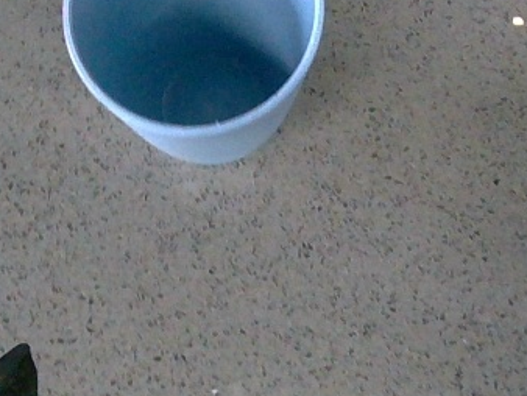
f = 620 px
relative position of the cup located at (x=197, y=22) wrt fingertips in gripper coords
(in cm) Answer: left: 2.3 cm, up: 1.6 cm, forward: 19.2 cm
